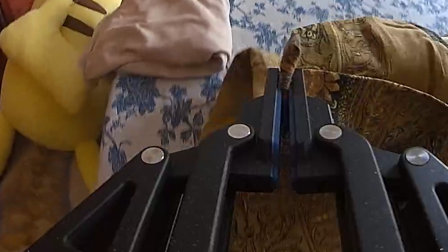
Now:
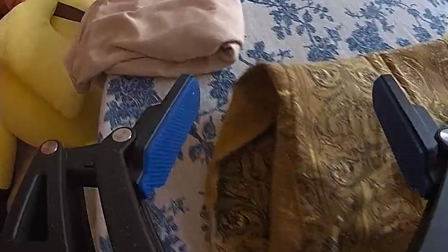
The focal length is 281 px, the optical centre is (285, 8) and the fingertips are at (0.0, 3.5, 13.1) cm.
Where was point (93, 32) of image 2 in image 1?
[107, 38]
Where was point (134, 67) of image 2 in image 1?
[140, 67]
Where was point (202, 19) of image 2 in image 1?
[199, 35]
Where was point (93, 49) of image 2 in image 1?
[107, 51]
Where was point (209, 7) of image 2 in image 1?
[205, 25]
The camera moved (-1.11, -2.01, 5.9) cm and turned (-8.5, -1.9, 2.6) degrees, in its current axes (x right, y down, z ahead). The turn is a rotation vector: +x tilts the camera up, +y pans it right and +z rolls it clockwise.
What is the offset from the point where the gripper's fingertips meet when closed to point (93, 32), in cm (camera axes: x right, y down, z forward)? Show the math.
Match in image 1: (107, 38)
Lens distortion: too large to triangulate
Estimated depth ≈ 20.5 cm
Right of the camera ≈ -17.0 cm
Down from the camera ≈ 2.1 cm
From the fingertips = (right, down, depth) - fingertips = (-17.0, 2.1, 20.5) - (0.0, 3.5, 13.1) = (-17.0, -1.4, 7.4) cm
Is that point where the fingertips would close? no
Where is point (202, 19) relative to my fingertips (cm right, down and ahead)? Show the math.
Match in image 1: (199, 35)
Lens distortion: small
Corrected for the turn = (199, 35) rotated by (8.5, 1.9, -2.6) degrees = (210, -3)
Shift in y = -3 - 19 = -22 px
Pixels from centre = -3 - 8 = -11 px
Depth = (focal length · move down - pixels from centre · move ahead) / shift = (281 · (-2.01) - (-11) · 5.9) / (-22) = (-564.81 - (-64.9)) / (-22) = -499.91 / (-22) = 22.7 cm
Right of the camera ≈ -6.9 cm
Down from the camera ≈ 0.9 cm
From the fingertips = (right, down, depth) - fingertips = (-6.9, 0.9, 22.7) - (0.0, 3.5, 13.1) = (-6.9, -2.6, 9.6) cm
Is that point where the fingertips would close? no
